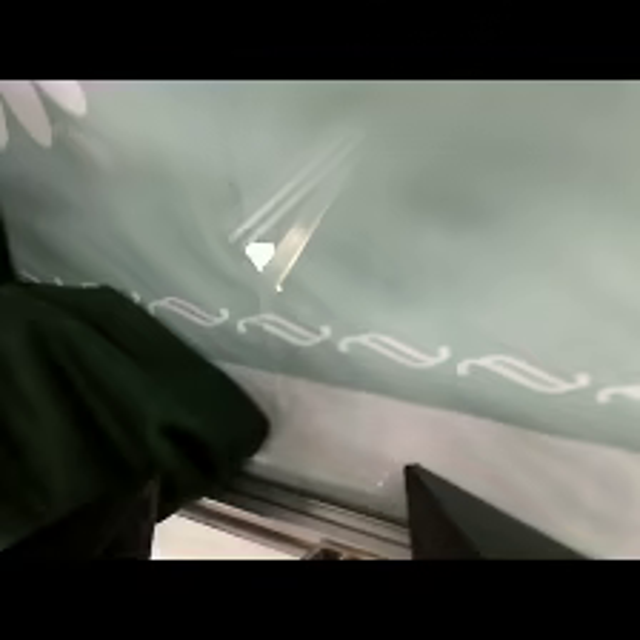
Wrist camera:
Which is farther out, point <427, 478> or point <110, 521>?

point <427, 478>

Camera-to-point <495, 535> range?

0.142 meters

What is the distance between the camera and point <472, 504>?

0.163 meters

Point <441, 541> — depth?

0.165 meters

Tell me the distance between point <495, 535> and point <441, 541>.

0.024 meters

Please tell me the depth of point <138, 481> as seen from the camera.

0.179 meters

